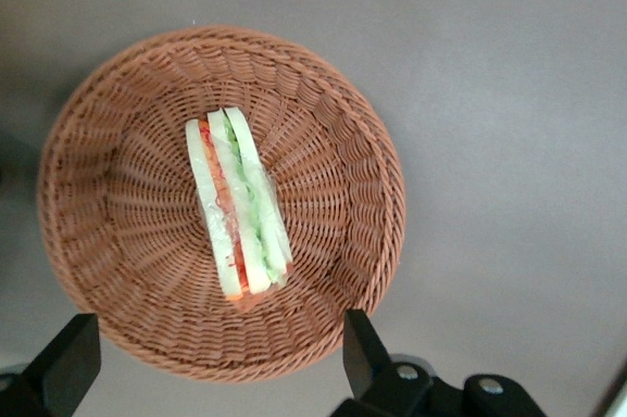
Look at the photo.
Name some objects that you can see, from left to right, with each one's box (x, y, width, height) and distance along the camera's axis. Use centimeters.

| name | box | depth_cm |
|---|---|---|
| brown wicker basket | [39, 26, 366, 356] | 38.3 |
| wrapped sandwich | [186, 108, 106, 204] | 27.8 |

